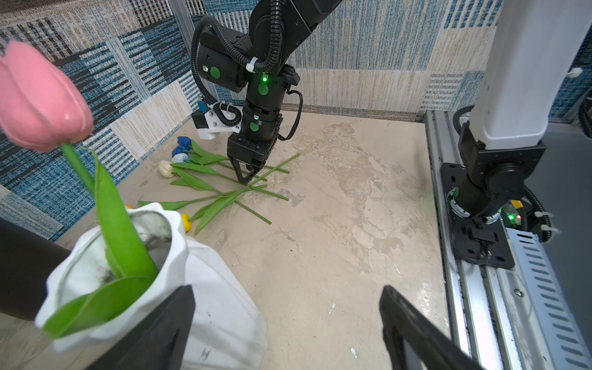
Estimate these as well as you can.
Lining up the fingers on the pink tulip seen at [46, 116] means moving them 10.7 centimeters left and 6.9 centimeters up.
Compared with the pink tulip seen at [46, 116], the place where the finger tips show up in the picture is lower.
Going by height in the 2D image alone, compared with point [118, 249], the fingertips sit lower.
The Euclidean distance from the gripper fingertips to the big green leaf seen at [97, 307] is 7.7 centimeters.
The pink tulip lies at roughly 9.4 centimeters from the camera.
